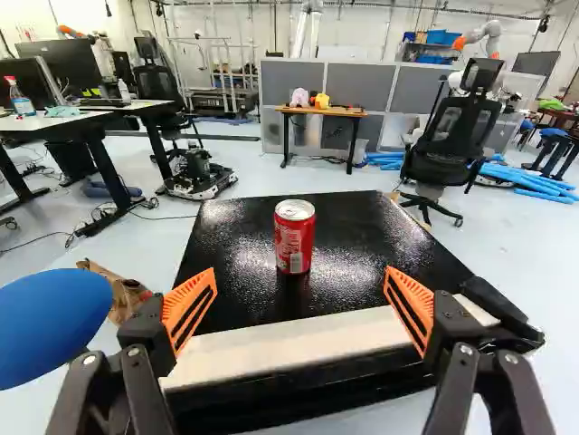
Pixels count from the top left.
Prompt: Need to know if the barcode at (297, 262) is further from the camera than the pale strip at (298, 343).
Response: yes

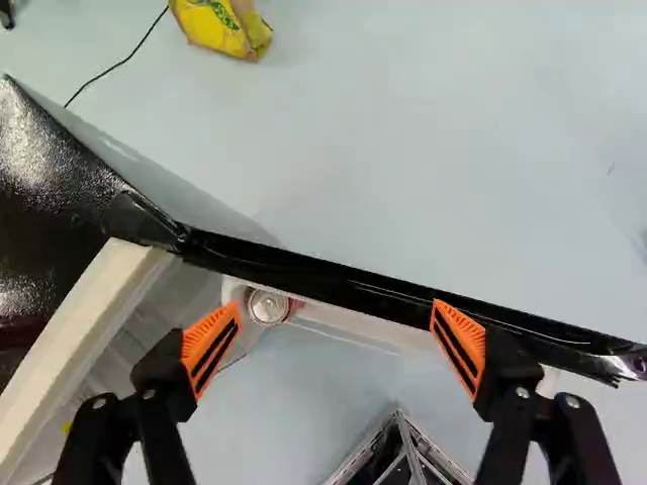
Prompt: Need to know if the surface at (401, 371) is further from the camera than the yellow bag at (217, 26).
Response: no

